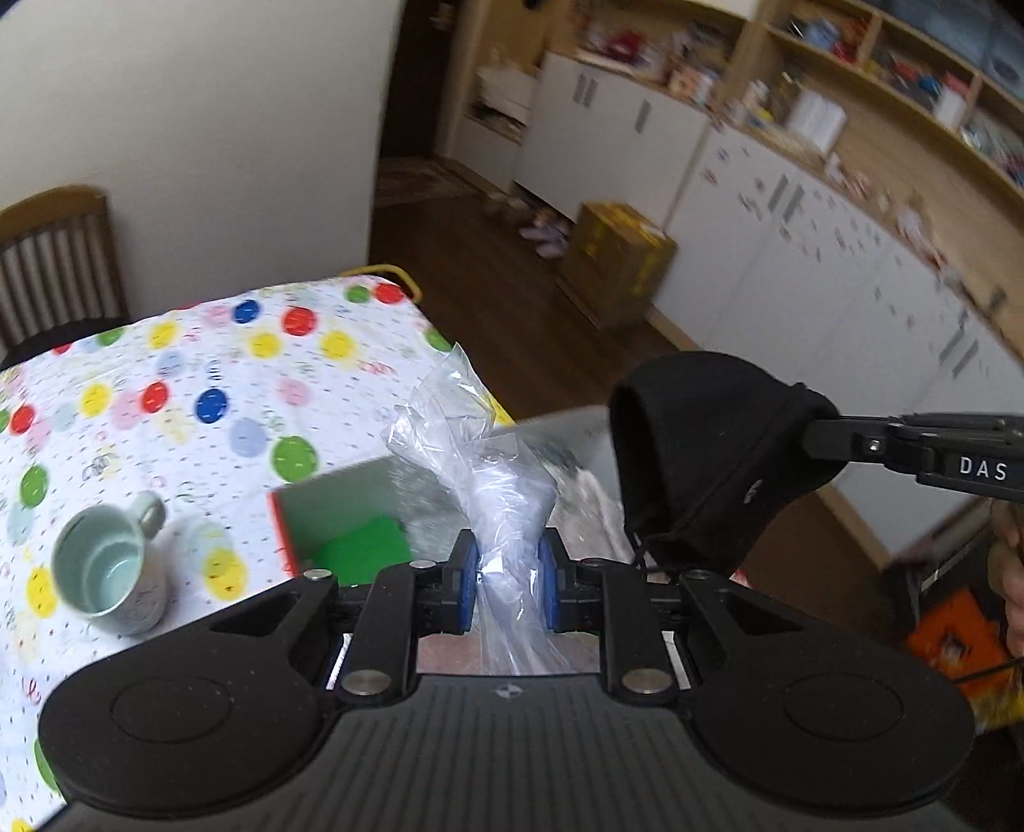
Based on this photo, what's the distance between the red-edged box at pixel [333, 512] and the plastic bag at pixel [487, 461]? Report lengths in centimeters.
about 19.0 cm
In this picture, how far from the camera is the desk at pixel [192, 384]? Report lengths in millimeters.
about 426 mm
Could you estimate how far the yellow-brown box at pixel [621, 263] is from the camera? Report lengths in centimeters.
about 173.0 cm
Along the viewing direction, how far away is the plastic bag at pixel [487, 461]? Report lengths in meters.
about 0.172 m
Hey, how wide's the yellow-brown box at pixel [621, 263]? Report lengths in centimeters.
about 42.0 cm
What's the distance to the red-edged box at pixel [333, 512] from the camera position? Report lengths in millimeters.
about 316 mm
